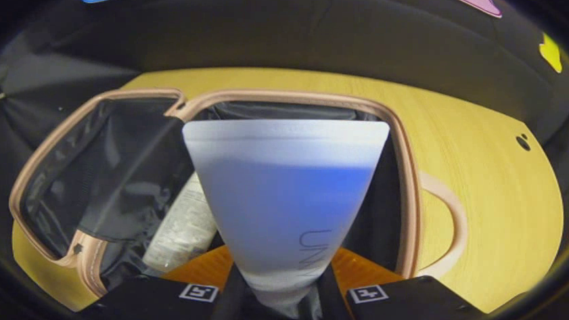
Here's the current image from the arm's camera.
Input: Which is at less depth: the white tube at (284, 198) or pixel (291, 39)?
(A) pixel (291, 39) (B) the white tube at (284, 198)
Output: B
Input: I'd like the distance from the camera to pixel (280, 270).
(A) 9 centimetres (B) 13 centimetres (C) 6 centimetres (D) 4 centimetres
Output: A
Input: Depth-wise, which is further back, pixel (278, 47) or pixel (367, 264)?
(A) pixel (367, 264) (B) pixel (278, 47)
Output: B
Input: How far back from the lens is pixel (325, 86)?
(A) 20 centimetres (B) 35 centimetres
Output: B
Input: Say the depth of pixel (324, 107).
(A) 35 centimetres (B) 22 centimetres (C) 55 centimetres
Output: B
